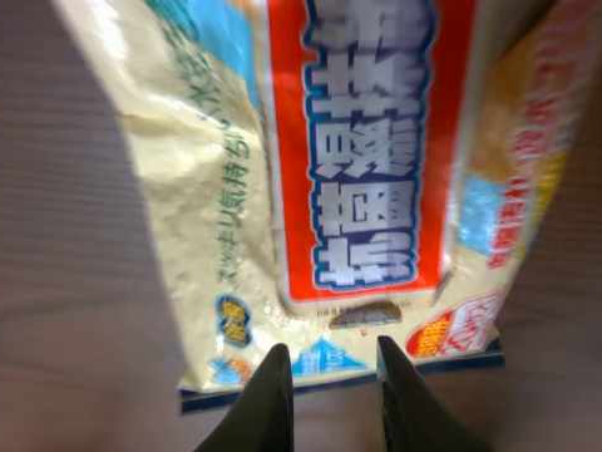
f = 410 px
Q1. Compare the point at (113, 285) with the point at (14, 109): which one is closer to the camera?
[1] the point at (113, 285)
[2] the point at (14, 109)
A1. 2

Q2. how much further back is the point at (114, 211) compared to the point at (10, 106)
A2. 26 millimetres

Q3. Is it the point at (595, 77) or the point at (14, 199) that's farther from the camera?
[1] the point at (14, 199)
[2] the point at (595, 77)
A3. 1

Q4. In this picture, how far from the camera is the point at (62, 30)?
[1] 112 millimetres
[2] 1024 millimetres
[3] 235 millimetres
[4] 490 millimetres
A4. 1

